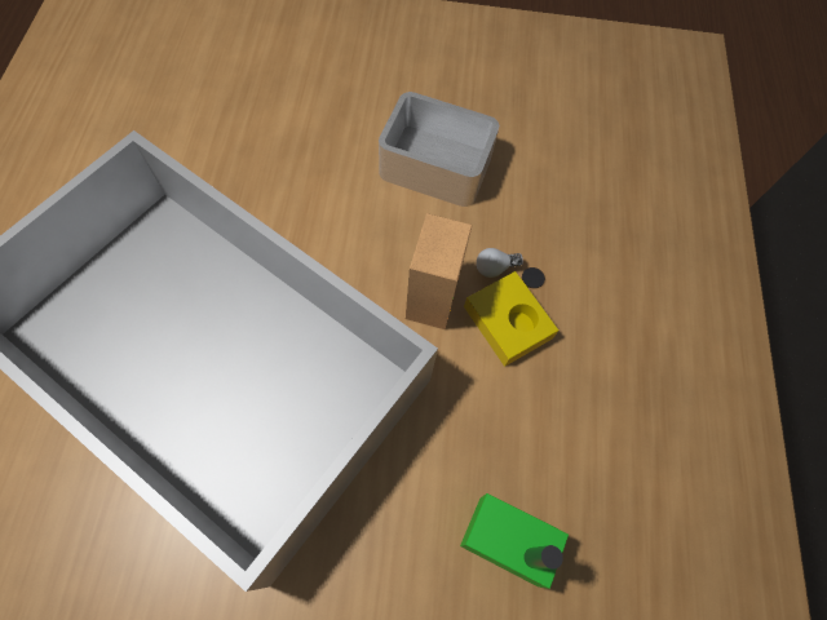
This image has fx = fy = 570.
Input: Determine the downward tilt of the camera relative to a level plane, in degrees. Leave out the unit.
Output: 66
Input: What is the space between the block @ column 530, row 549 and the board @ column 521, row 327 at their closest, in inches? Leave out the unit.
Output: 4.2
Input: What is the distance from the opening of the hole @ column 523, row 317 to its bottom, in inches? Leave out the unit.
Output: 0.7
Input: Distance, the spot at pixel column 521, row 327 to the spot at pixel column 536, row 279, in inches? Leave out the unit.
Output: 1.9
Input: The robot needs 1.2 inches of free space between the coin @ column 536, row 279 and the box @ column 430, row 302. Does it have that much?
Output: yes
